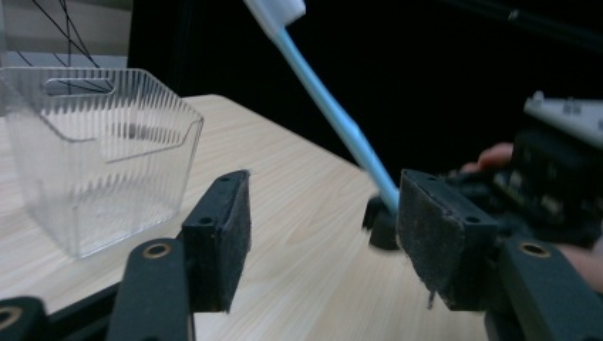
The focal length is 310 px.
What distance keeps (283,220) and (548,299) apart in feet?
1.024

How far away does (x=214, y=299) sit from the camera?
0.243 ft

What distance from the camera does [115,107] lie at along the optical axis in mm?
283

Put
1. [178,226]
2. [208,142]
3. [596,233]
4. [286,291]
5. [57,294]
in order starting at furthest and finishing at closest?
1. [208,142]
2. [178,226]
3. [286,291]
4. [57,294]
5. [596,233]

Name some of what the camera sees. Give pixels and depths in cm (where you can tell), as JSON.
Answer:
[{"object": "toothbrush", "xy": [334, 118]}, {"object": "box", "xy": [100, 152], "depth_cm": 19.5}]

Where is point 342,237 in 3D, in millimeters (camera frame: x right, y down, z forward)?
(48, 80, 366)

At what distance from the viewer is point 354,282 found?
0.311 meters

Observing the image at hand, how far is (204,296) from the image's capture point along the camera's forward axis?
74 millimetres

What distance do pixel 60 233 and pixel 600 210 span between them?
1.192ft

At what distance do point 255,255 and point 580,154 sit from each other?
255mm

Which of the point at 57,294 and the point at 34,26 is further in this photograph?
the point at 34,26

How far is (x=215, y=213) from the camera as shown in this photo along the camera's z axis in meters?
0.074

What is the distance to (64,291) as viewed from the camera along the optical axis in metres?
0.208

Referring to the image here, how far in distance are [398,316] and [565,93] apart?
0.761 m

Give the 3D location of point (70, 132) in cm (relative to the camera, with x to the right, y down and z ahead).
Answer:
(-19.6, -3.2, 26.0)

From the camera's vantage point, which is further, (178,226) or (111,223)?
(178,226)

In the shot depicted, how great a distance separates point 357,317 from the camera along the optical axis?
27.5cm

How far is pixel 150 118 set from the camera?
29.3 centimetres
